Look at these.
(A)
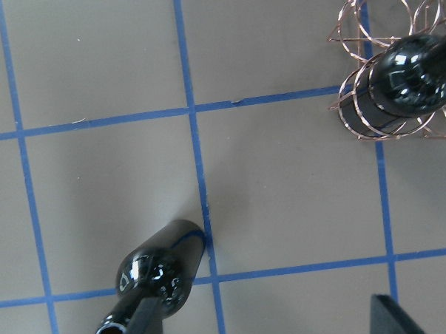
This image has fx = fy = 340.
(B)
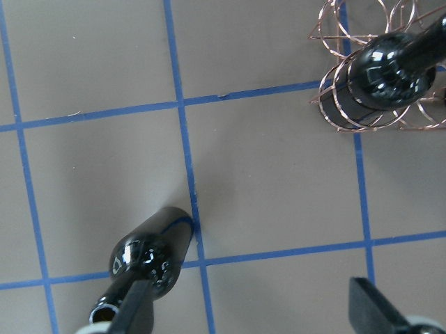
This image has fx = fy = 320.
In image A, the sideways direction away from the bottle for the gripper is left.
